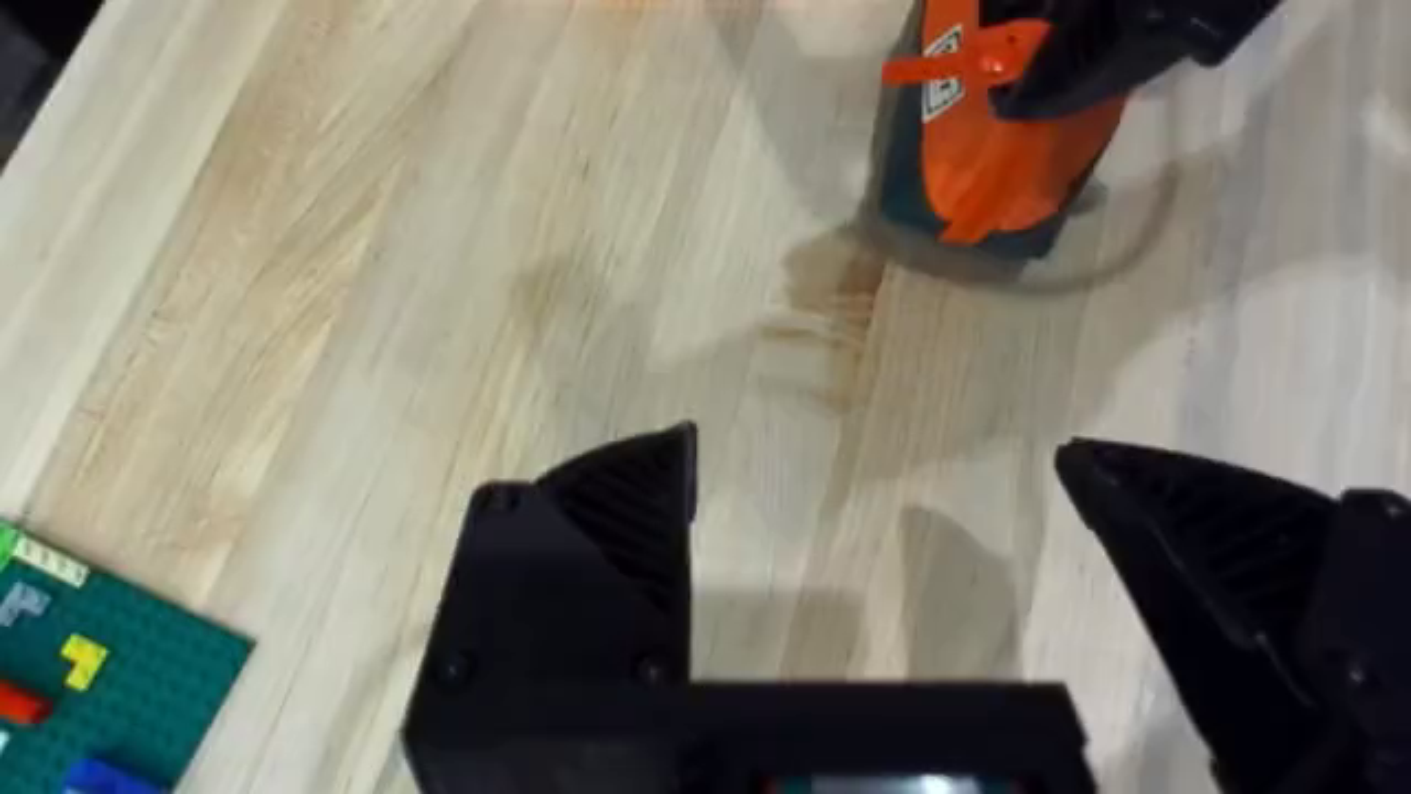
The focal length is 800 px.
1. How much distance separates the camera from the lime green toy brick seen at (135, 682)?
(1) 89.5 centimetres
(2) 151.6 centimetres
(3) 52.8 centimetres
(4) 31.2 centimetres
4
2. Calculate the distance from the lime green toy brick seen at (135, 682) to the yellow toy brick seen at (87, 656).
2.2 centimetres.
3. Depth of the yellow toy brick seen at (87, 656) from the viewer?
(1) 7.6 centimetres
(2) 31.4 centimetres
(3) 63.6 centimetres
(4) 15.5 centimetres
2
